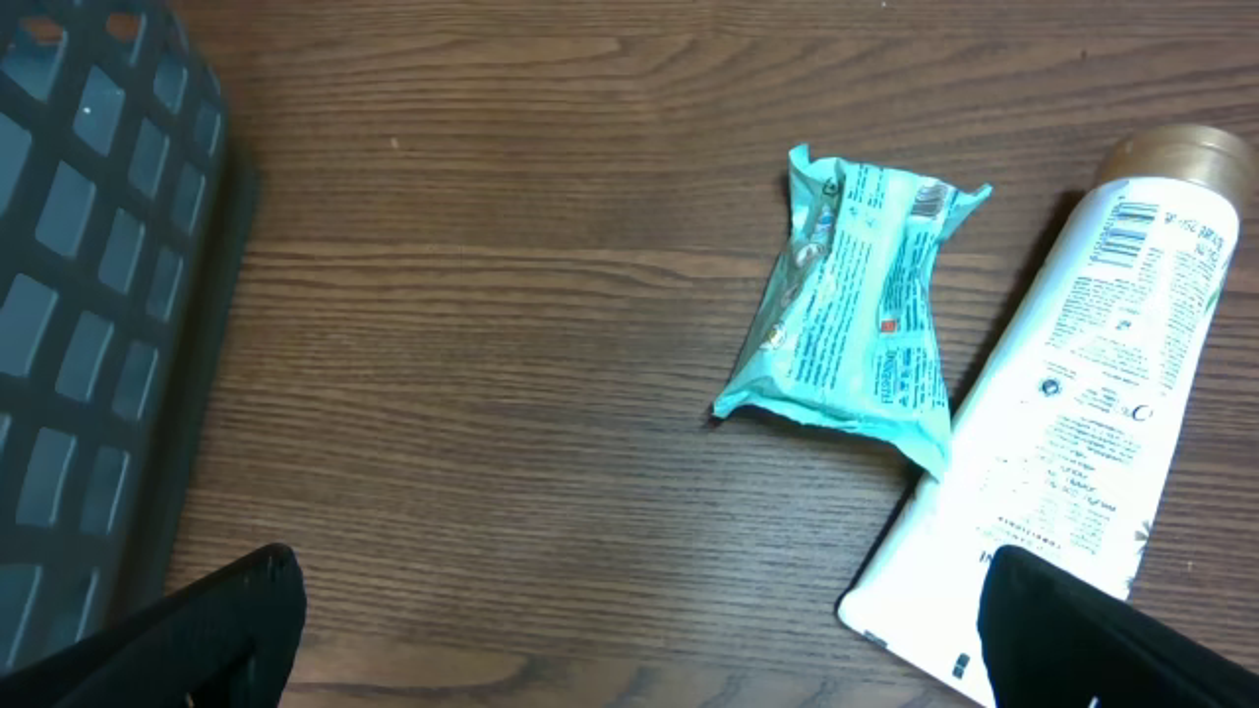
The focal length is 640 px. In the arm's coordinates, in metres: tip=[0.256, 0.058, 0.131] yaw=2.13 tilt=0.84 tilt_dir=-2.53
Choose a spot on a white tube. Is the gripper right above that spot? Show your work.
White tube: at (1073, 410)
Spot straight below the gripper: (654, 600)
Error right in the picture ≈ 0.138 m
Error up in the picture ≈ 0.057 m
Picture right, in the arm's axes = (cos(yaw), sin(yaw)) = (cos(2.13), sin(2.13)) = (-0.531, 0.848)
Picture up, in the arm's axes = (-sin(yaw), cos(yaw)) = (-0.848, -0.531)
Move = error right × picture right + error up × picture up = 0.138 × (-0.531, 0.848) + 0.057 × (-0.848, -0.531) = (-0.122, 0.087) m
New position = tip + move = (0.256, 0.058) + (-0.122, 0.087) = (0.134, 0.145) m
Length of the move = √((-0.122)² + 0.087²) = 0.150 m
Lined up (within 0.02 m)? 0.150 ≥ 0.02, so no
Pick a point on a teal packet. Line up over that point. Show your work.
Teal packet: at (837, 370)
Spot straight below the gripper: (654, 600)
Error right in the picture ≈ 0.063 m
Error up in the picture ≈ 0.073 m
Picture right, in the arm's axes = (cos(yaw), sin(yaw)) = (cos(2.13), sin(2.13)) = (-0.531, 0.848)
Picture up, in the arm's axes = (-sin(yaw), cos(yaw)) = (-0.848, -0.531)
Move = error right × picture right + error up × picture up = 0.063 × (-0.531, 0.848) + 0.073 × (-0.848, -0.531) = (-0.095, 0.015) m
New position = tip + move = (0.256, 0.058) + (-0.095, 0.015) = (0.161, 0.073) m
Length of the move = √((-0.095)² + 0.015²) = 0.096 m
Lined up to begin with (within 0.02 m)? 0.096 ≥ 0.02, so no
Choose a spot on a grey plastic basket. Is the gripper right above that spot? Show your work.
Grey plastic basket: at (115, 164)
Spot straight below the gripper: (654, 600)
Error right in the picture ≈ -0.166 m
Error up in the picture ≈ 0.125 m
Picture right, in the arm's axes = (cos(yaw), sin(yaw)) = (cos(2.13), sin(2.13)) = (-0.531, 0.848)
Picture up, in the arm's axes = (-sin(yaw), cos(yaw)) = (-0.848, -0.531)
Move = error right × picture right + error up × picture up = -0.166 × (-0.531, 0.848) + 0.125 × (-0.848, -0.531) = (-0.018, -0.207) m
New position = tip + move = (0.256, 0.058) + (-0.018, -0.207) = (0.238, -0.149) m
Length of the move = √((-0.018)² + (-0.207)²) = 0.208 m
Lined up (within 0.02 m)? 0.208 ≥ 0.02, so no
